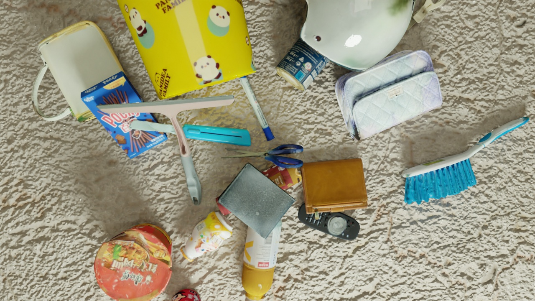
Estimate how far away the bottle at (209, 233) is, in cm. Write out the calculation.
Endpoints: (183, 256), (226, 219)
True size ≈ 11.4 cm
Size in the image = √((226 - 183)² + (256 - 219)²) = 57 px
Focal length ≈ 380 px
Depth = focal length × true size / size in the image = 380 × 11.4 / 57 = 76.0 cm
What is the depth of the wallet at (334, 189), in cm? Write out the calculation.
Endpoints: (302, 188), (365, 182)
True size ≈ 12.9 cm
Size in the image = √((365 - 302)² + (188 - 182)²) = 63 px
Depth = focal length × true size / size in the image = 380 × 12.9 / 63 = 77.8 cm
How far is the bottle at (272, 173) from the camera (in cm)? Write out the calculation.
Endpoints: (217, 204), (299, 168)
True size ≈ 18.1 cm
Size in the image = √((299 - 217)² + (204 - 168)²) = 90 px
Depth = focal length × true size / size in the image = 380 × 18.1 / 90 = 76.4 cm
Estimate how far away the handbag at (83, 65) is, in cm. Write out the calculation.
Endpoints: (80, 21), (80, 122)
True size ≈ 19.0 cm
Size in the image = 122 - 21 = 101 px
Depth = focal length × true size / size in the image = 380 × 19.0 / 101 = 71.5 cm
